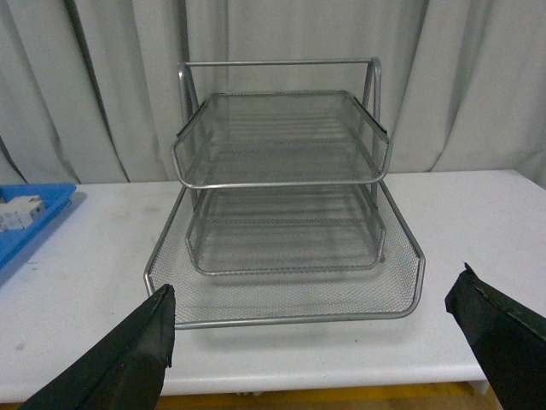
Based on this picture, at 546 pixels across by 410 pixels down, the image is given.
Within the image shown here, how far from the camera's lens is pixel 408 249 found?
13.37 inches

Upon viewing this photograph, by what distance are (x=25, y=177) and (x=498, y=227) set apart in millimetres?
933

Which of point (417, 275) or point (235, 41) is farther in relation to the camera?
point (235, 41)

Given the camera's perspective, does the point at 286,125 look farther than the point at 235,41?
Yes

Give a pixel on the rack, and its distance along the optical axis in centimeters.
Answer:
(281, 183), 38.4 centimeters

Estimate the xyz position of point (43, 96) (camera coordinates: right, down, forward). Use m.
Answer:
(-0.420, -0.207, 0.616)

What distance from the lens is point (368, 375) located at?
0.356 m

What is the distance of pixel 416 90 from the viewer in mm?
649

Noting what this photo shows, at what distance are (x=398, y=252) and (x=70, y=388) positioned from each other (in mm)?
338

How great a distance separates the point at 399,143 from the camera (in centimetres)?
71.1

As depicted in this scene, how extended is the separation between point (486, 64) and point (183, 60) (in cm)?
54.8

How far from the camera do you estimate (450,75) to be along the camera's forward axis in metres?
0.638

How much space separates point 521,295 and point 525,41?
1.446 ft

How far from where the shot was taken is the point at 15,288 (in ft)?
1.569

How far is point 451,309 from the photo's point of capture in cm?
10.6

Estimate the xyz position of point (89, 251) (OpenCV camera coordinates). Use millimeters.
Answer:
(-298, 69, 546)

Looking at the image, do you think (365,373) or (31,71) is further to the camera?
(31,71)

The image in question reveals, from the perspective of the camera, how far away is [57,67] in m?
0.590
